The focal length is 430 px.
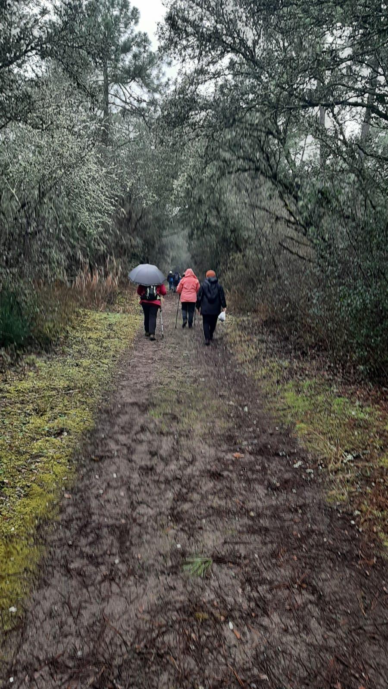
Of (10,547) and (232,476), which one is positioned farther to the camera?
(232,476)

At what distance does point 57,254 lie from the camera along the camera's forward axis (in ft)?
40.6

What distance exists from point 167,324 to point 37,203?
19.4 ft

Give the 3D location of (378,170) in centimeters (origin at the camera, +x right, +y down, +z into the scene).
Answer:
(304, -288, 714)

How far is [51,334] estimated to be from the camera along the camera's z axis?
9.72 meters

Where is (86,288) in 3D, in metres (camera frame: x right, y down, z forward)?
(-3.78, -1.97, 15.24)

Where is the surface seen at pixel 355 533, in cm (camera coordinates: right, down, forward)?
(142, 166, 378)

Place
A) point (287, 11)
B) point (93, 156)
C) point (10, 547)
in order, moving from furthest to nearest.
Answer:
point (93, 156)
point (287, 11)
point (10, 547)

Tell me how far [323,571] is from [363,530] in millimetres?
691

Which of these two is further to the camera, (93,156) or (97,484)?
(93,156)

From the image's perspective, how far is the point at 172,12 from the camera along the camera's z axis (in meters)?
8.84

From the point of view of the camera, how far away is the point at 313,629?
2.81 m

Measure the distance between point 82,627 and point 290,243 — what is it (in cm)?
1184

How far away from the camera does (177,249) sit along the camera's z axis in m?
51.0

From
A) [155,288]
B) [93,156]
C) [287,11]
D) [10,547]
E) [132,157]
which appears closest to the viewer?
[10,547]

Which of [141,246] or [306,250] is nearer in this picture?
[306,250]

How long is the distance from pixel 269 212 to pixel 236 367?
18.9 ft

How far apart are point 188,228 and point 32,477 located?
22.8 metres

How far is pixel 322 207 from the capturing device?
30.0 feet

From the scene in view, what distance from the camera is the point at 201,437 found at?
5.75 metres

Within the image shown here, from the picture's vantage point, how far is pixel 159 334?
12672 mm

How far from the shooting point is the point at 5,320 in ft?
27.2

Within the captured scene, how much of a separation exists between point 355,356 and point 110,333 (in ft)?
22.3
